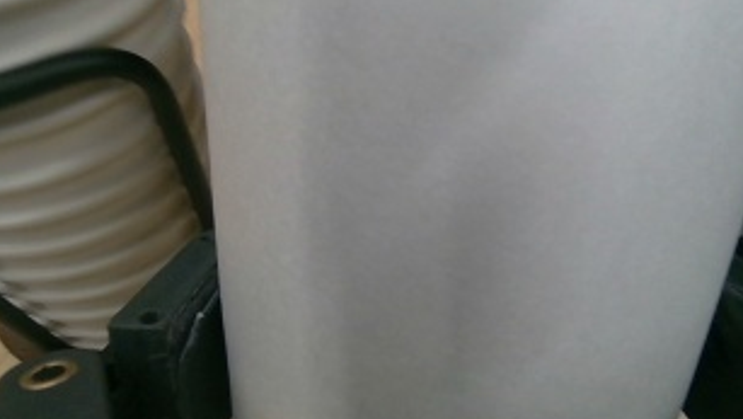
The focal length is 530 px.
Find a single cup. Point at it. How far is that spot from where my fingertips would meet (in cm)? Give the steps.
Where the fingertips would meet: at (437, 253), depth ≈ 11.2 cm
Single cup: at (482, 224), depth ≈ 5.0 cm
Ahead = object depth − fingertip depth = 5.0 − 11.2 = -6.2 cm
Right of the fingertips ≈ -0.2 cm
Down from the fingertips ≈ -0.6 cm
Distance = √(ahead² + right² + down²) = √((-6.2)² + (-0.2)² + (-0.6)²) = 6.2 cm
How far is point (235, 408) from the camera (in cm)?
7.6
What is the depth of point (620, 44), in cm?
4.4
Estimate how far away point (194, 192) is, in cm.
14.8
